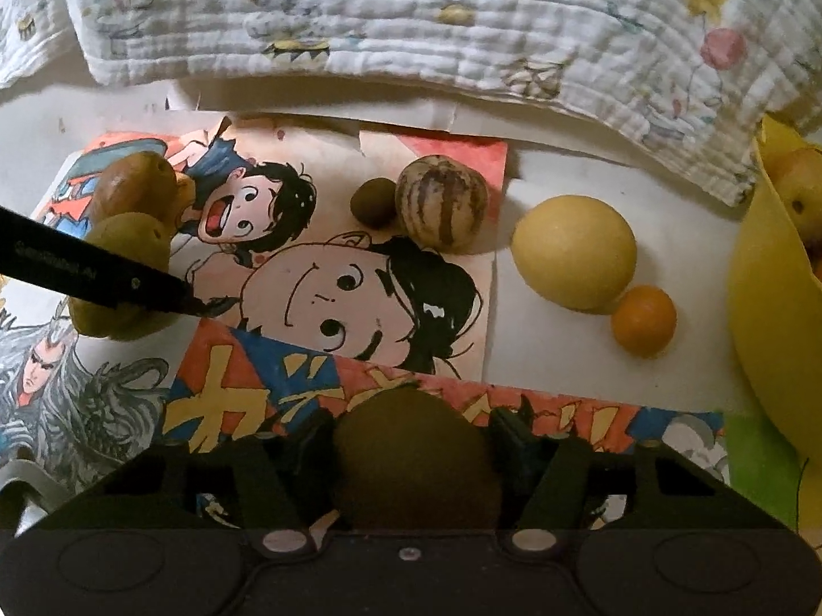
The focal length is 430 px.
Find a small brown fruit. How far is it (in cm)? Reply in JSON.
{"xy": [373, 200], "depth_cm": 23.0}
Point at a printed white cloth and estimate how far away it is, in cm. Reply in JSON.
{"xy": [406, 9], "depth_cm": 16.9}
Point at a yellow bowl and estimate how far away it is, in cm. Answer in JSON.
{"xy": [774, 333], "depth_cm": 13.8}
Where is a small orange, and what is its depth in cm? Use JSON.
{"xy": [643, 323], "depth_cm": 17.8}
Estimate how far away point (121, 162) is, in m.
0.206
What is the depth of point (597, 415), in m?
0.173
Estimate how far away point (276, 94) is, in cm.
22.6
